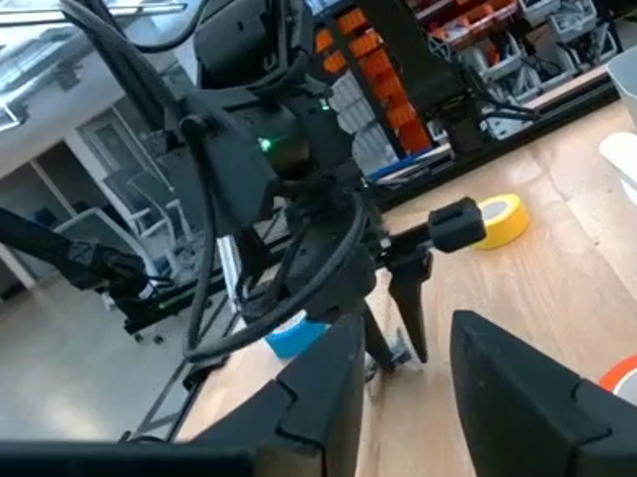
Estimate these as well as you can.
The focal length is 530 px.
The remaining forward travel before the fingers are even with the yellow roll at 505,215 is 0.371 meters.
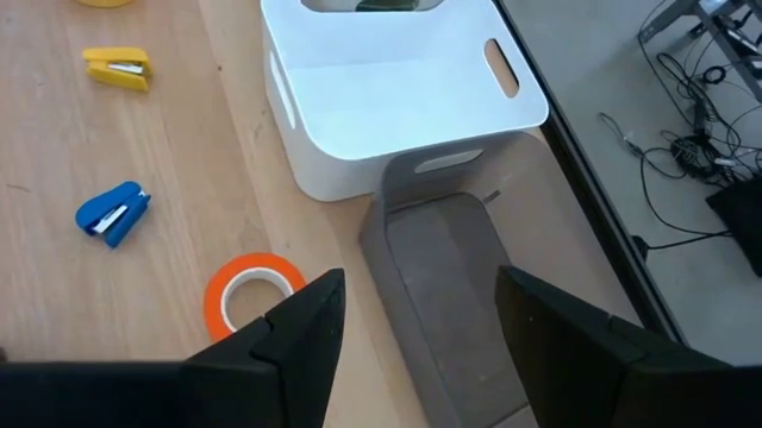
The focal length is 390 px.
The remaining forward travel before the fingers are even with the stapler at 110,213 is 0.119 meters.
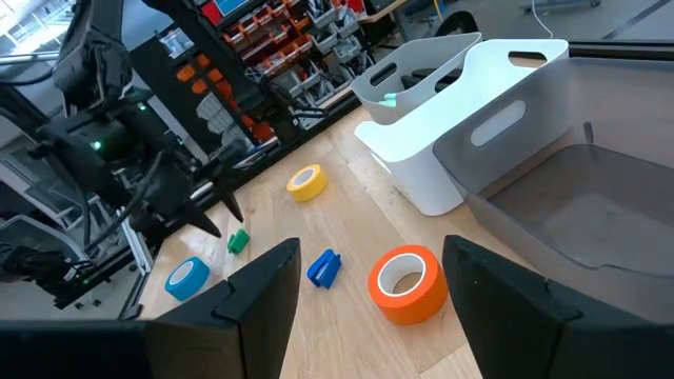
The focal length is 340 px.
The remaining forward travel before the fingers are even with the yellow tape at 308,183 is 0.384 meters.
